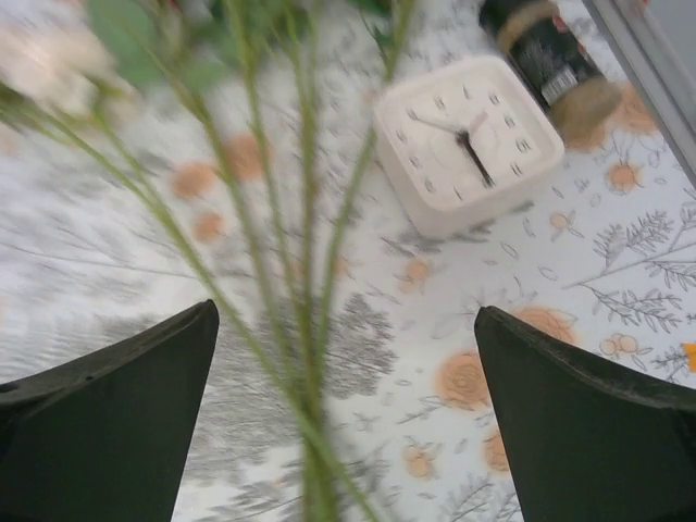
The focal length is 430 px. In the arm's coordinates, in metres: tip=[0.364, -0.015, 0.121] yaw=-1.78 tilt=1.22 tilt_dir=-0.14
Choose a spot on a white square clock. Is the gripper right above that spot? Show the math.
White square clock: pixel (468, 141)
Spot straight below the gripper: (378, 352)
Error right in the image ≈ 0.056 m
Error up in the image ≈ 0.112 m
Image right, in the arm's axes = (cos(yaw), sin(yaw)) = (cos(-1.78), sin(-1.78)) = (-0.208, -0.978)
Image up, in the arm's axes = (-sin(yaw), cos(yaw)) = (0.978, -0.208)
Move = error right · image right + error up · image up = 0.056 · (-0.208, -0.978) + 0.112 · (0.978, -0.208) = (0.098, -0.078) m
New position = tip + move = (0.364, -0.015) + (0.098, -0.078) = (0.462, -0.093) m
Length of the move = √(0.098² + (-0.078)²) = 0.125 m
Lined up (within 0.02 m)? 0.125 ≥ 0.02, so no
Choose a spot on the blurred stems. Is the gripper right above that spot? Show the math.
Blurred stems: pixel (306, 272)
Spot straight below the gripper: (378, 352)
Error right in the image ≈ -0.044 m
Error up in the image ≈ 0.049 m
Image right, in the arm's axes = (cos(yaw), sin(yaw)) = (cos(-1.78), sin(-1.78)) = (-0.208, -0.978)
Image up, in the arm's axes = (-sin(yaw), cos(yaw)) = (0.978, -0.208)
Move = error right · image right + error up · image up = -0.044 · (-0.208, -0.978) + 0.049 · (0.978, -0.208) = (0.057, 0.033) m
New position = tip + move = (0.364, -0.015) + (0.057, 0.033) = (0.421, 0.018) m
Length of the move = √(0.057² + 0.033²) = 0.066 m
Lined up (within 0.02 m)? 0.066 ≥ 0.02, so no
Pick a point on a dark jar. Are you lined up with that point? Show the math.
Dark jar: pixel (543, 60)
Spot straight below the gripper: (378, 352)
Error right in the image ≈ 0.103 m
Error up in the image ≈ 0.163 m
Image right, in the arm's axes = (cos(yaw), sin(yaw)) = (cos(-1.78), sin(-1.78)) = (-0.208, -0.978)
Image up, in the arm's axes = (-sin(yaw), cos(yaw)) = (0.978, -0.208)
Move = error right · image right + error up · image up = 0.103 · (-0.208, -0.978) + 0.163 · (0.978, -0.208) = (0.138, -0.135) m
New position = tip + move = (0.364, -0.015) + (0.138, -0.135) = (0.502, -0.150) m
Length of the move = √(0.138² + (-0.135)²) = 0.193 m
Lined up (within 0.02 m)? 0.193 ≥ 0.02, so no
